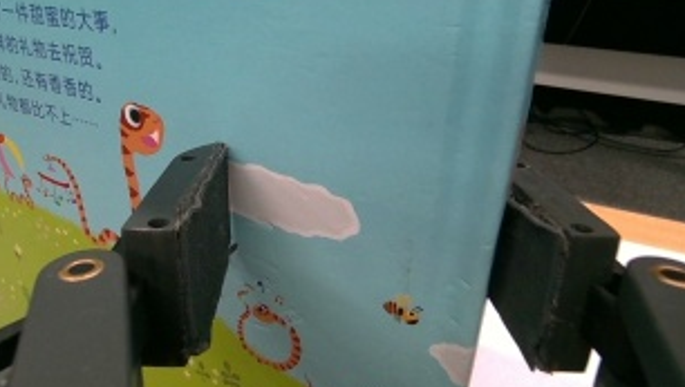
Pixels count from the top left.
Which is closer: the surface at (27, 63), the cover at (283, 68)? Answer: cover at (283, 68)
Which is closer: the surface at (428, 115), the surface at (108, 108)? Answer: surface at (428, 115)
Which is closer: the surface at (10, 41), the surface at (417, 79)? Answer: surface at (417, 79)
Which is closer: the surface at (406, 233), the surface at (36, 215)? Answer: surface at (406, 233)
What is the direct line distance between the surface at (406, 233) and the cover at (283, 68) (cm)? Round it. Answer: 3
